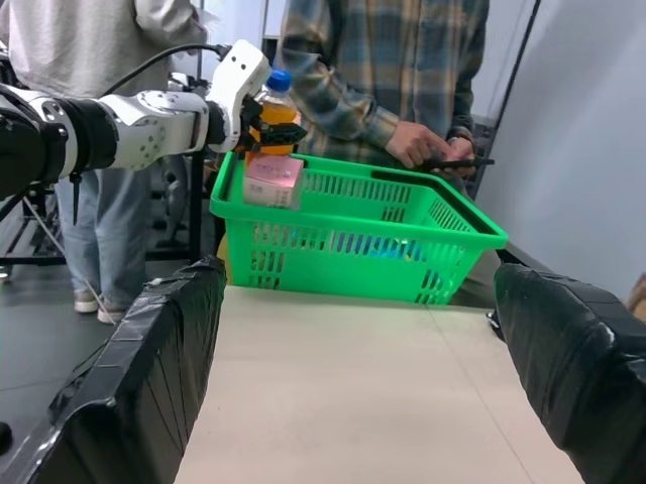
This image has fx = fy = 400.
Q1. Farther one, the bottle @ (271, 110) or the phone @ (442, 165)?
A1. Farther: the phone

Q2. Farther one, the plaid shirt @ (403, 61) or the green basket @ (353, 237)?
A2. Farther: the plaid shirt

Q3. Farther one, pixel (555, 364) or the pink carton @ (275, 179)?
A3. Farther: the pink carton @ (275, 179)

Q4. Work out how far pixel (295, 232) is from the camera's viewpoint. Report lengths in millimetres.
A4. 536 mm from the camera.

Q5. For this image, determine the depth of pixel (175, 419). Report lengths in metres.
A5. The camera is 0.069 m from pixel (175, 419).

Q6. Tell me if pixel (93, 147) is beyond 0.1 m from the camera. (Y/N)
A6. Y

